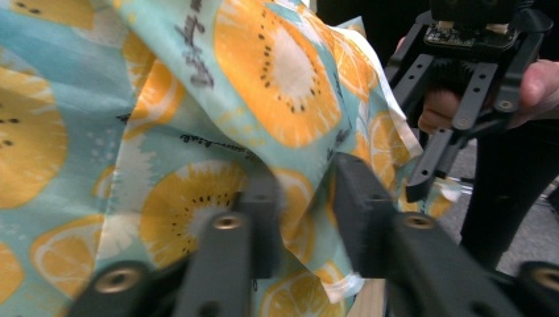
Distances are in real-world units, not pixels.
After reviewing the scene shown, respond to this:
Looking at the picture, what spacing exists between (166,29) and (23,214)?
0.223 feet

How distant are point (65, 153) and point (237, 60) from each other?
2.12 inches

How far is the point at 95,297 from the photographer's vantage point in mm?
53

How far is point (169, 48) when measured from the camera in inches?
2.61

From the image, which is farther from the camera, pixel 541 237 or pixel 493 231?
pixel 541 237

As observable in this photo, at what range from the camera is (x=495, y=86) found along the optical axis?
6.48 inches

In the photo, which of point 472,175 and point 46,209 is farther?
point 472,175

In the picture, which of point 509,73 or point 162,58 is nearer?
point 162,58

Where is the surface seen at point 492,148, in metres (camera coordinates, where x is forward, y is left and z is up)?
(0.333, -0.252, 0.011)

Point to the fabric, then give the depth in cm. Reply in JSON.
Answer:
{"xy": [199, 119], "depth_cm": 7.5}

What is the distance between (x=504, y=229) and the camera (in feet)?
1.258

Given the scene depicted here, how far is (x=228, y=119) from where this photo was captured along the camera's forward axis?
73 millimetres

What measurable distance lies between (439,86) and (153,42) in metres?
0.193

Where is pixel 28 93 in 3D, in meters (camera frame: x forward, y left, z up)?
(0.076, 0.067, 0.017)

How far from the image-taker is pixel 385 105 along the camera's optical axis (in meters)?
0.161

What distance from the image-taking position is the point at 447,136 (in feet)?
0.509

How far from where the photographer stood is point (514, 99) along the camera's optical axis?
15.1cm

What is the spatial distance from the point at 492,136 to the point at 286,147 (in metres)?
0.344
